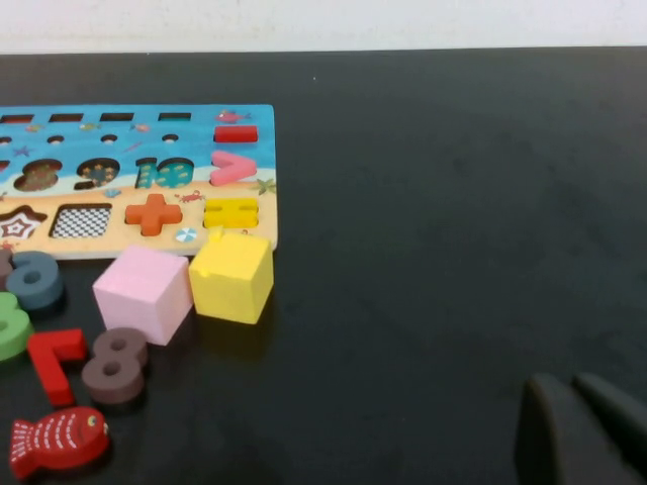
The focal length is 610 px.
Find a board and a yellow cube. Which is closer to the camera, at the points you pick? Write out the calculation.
Board: pixel (79, 164), depth ≈ 45.5 cm
Yellow cube: pixel (233, 268), depth ≈ 33.5 cm
Depths: 33.5 < 45.5
Closer: yellow cube
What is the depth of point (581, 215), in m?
0.442
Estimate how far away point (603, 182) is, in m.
0.476
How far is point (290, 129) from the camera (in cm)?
51.1
